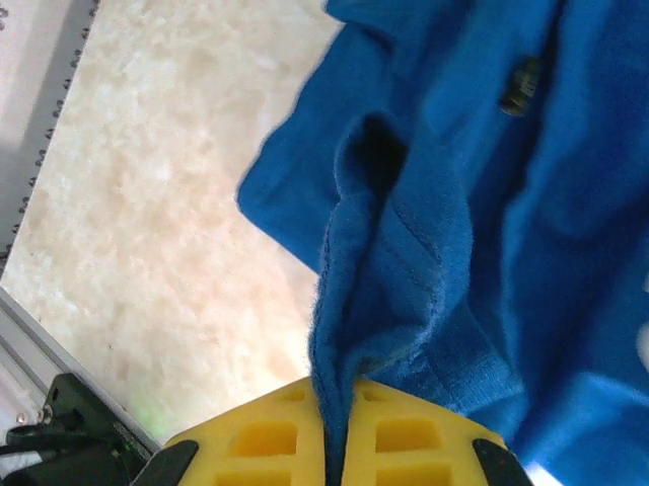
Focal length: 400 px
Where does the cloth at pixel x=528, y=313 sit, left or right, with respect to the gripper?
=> right
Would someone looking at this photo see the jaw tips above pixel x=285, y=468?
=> yes
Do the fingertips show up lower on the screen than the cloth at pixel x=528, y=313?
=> yes
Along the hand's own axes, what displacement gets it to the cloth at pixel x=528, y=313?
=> 0.088 m to the right / 0.028 m down / 0.073 m forward
